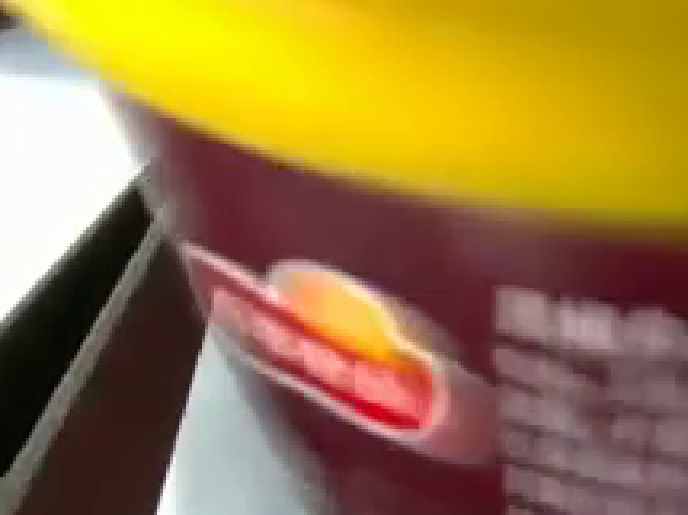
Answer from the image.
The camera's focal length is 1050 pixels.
Can you measure pixel <238, 503> to pixel <65, 161>? Give it in cm.

14.2 cm

How far off is pixel <161, 353> from whoever took this picture? Give it in cm.

11.0 cm

Which object, pixel <238, 503> or pixel <145, 353>, has more distance to the camera?

Pixel <238, 503>

Could you work out the distance between pixel <161, 353> and pixel <75, 171>? Give it in cm.

24.7 cm

does pixel <65, 161> sit closer to the lens than pixel <107, 257> does
Write 1 for yes and 0 for no.

0

Range to pixel <11, 78>? Give it in cm.

38.5 cm

From this vantage point, how far off is pixel <75, 171>? Give it in cm.

34.6 cm

